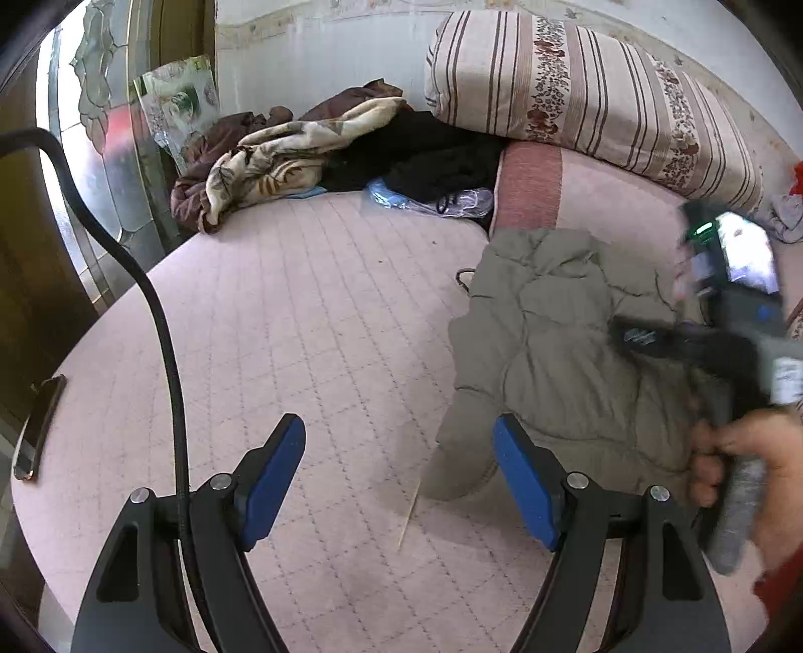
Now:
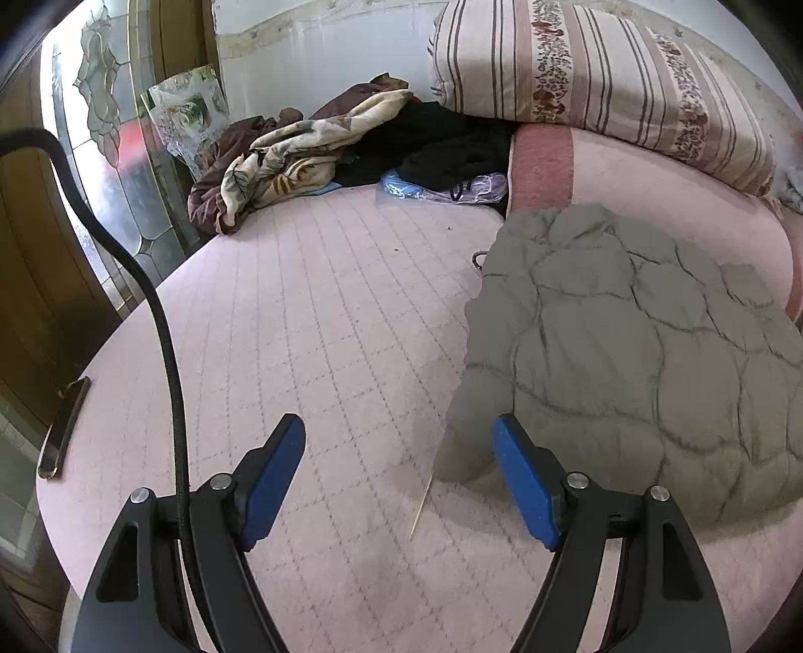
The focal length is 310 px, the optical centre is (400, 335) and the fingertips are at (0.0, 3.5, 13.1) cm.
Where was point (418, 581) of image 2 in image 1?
[405, 594]
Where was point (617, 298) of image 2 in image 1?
[599, 330]
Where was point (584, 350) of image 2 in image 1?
[567, 379]
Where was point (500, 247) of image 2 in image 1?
[487, 267]
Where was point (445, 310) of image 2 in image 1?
[429, 328]
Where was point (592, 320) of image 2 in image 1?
[576, 349]
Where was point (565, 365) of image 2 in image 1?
[551, 391]
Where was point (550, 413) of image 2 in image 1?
[537, 435]
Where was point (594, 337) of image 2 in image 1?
[577, 367]
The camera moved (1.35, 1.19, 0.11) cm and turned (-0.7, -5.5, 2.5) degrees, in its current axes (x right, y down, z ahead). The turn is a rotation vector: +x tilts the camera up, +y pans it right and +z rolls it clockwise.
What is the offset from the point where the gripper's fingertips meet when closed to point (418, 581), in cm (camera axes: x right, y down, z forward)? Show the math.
Same point in image 1: (405, 594)
Lens distortion: large, but it has little effect on this depth
Corrected for the turn = (405, 594) rotated by (0.7, 5.5, -2.5) degrees = (446, 589)
Shift in x = 446 - 418 = 28 px
Pixels from centre = 446 - 400 = 46 px
Depth = (focal length × move right - pixels from centre × move ahead) / shift = (310 × 1.35 - 46 × 0.11) / 28 = (418.5 - 5.06) / 28 = 413.44 / 28 = 14.8 cm
Right of the camera ≈ 1.1 cm
Down from the camera ≈ 15.3 cm
From the fingertips = (right, down, depth) - fingertips = (1.1, 15.3, 14.8) - (0.0, 3.5, 13.1) = (1.1, 11.8, 1.7) cm
Between the fingers? no
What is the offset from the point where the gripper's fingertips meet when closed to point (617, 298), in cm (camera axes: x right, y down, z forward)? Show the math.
Same point in image 1: (599, 330)
Lens distortion: too large to triangulate
Depth ≈ 18.2 cm
Right of the camera ≈ 15.6 cm
Down from the camera ≈ -2.7 cm
From the fingertips = (right, down, depth) - fingertips = (15.6, -2.7, 18.2) - (0.0, 3.5, 13.1) = (15.6, -6.2, 5.1) cm
Between the fingers? no
